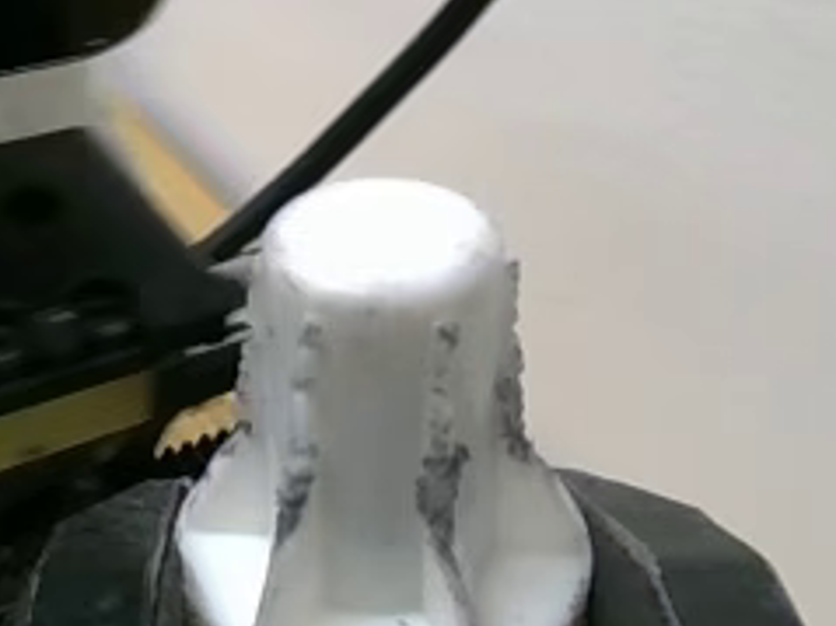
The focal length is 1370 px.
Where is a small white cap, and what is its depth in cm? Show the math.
Position in the image: (386, 561)
Endpoints: (180, 542), (585, 542)
Size in the image = 585 - 180 = 405 px
Physical size: about 2.4 cm
Distance from the camera = focal length * physical size / size in the image = 1370 * 2.4 / 405 = 8.1 cm
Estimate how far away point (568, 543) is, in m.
0.082
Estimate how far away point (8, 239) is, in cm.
13.7
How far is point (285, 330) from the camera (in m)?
0.075
